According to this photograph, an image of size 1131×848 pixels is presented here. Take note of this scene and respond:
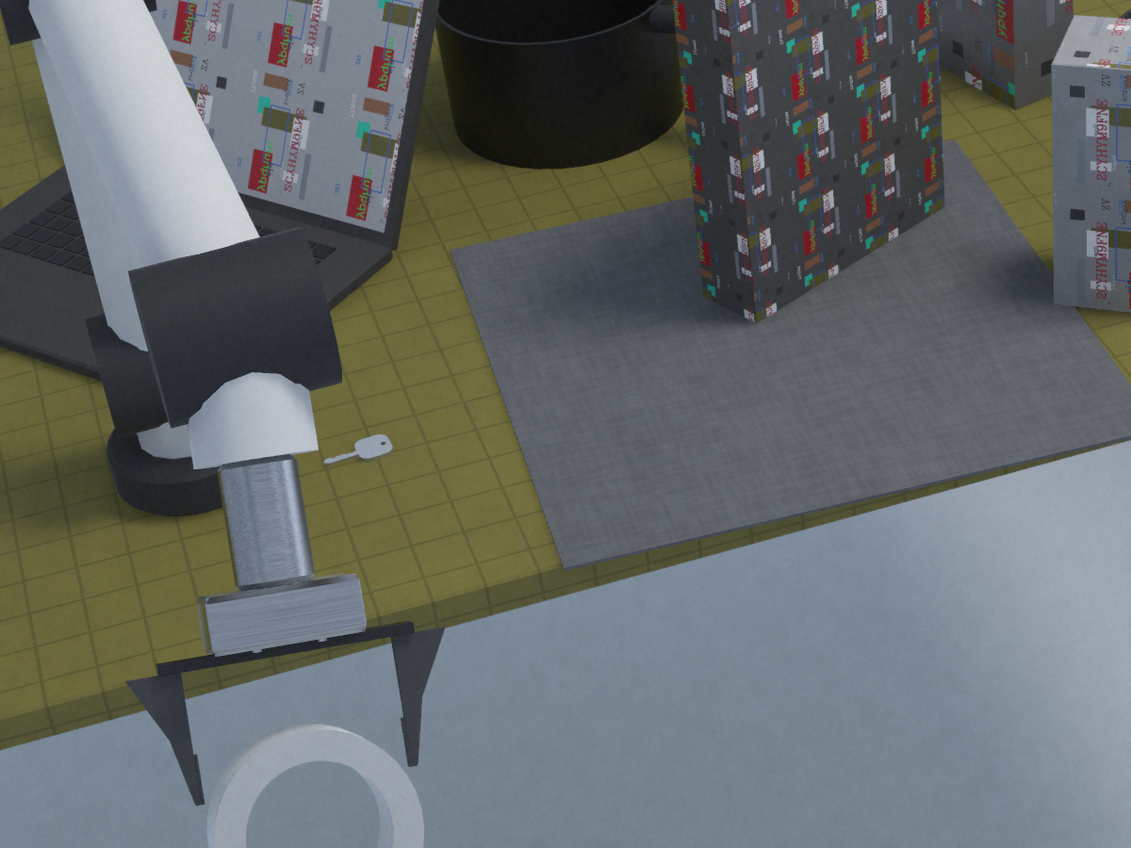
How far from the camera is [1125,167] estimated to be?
178.1 centimetres

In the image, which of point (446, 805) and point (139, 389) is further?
point (446, 805)

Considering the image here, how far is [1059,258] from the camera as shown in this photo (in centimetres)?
184.4

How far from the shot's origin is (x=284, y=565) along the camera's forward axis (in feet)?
4.41

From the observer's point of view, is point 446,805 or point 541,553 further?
point 446,805

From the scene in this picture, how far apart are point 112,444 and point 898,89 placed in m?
0.62

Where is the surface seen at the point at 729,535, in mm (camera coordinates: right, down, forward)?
(108, 74, 1727)

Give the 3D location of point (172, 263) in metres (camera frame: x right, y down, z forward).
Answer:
(-0.202, -0.083, 1.346)

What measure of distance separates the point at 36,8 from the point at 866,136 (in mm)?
632

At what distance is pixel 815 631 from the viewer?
2.97 meters

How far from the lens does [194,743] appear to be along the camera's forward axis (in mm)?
2940

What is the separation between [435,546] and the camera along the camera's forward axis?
1.73m

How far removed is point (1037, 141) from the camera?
2.06m

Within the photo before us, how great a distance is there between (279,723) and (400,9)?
117.1 cm

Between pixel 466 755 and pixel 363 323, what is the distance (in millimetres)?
1013

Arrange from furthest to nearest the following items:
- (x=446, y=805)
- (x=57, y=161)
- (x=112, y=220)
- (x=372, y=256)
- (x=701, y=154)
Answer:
(x=446, y=805), (x=57, y=161), (x=372, y=256), (x=701, y=154), (x=112, y=220)

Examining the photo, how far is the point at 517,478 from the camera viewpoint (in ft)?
5.85

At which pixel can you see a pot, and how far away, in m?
[559, 80], 2.060 m
